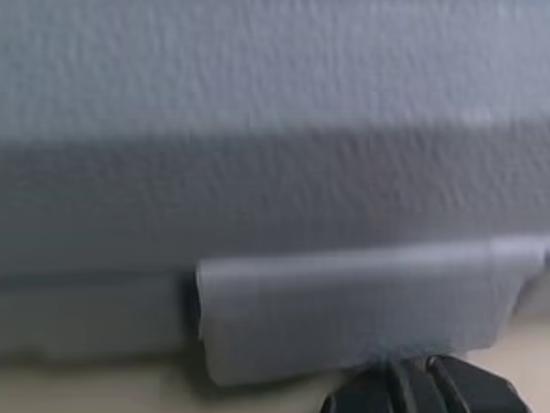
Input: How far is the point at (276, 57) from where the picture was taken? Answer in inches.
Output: 2.4 inches
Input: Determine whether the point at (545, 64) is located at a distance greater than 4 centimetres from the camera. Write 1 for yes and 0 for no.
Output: 1
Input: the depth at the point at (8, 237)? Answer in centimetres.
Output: 6.5 centimetres
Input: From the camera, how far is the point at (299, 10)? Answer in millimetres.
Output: 64 millimetres
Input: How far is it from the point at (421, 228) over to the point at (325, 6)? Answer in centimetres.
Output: 2.2 centimetres
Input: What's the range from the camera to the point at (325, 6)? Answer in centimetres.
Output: 6.4 centimetres
